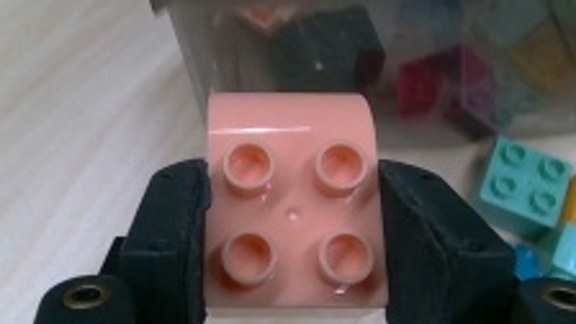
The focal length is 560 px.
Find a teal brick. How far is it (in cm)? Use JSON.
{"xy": [525, 181], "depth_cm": 22.8}
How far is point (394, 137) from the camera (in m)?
0.242
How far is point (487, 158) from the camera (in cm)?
24.0
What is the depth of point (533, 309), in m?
0.067
